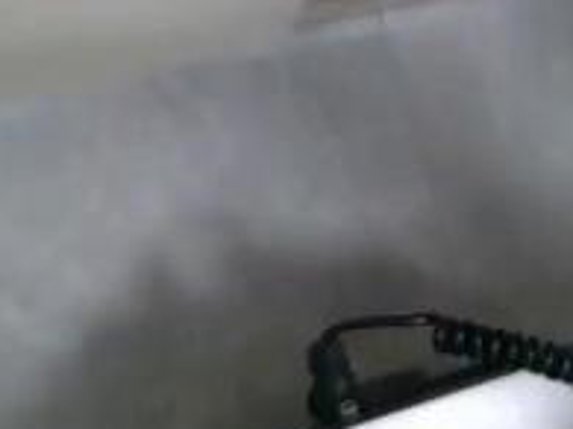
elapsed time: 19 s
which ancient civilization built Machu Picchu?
Machu Picchu was built by the Inca in the 15th century.
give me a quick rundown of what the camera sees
Most of the view is a blurry grey surface with darker shadowy patches toward the bottom. A black coiled cable and a white part with a black edge poke in at the lower right. There's a cream strip along the top left and a bit of brown at the top.
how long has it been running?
19 s
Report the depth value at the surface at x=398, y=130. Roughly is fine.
Approximately 801 mm.
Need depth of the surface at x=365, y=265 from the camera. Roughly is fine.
Looks like 783 mm.
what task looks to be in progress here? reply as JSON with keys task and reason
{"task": "unclear", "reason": "only a blurry grey surface and part of the equipment are in view, nothing is being handled"}
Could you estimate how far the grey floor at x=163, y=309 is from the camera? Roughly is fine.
I'd estimate 748 mm.
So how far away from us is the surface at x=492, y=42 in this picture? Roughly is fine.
I'd estimate 824 mm.
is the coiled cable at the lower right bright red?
No, it's black.
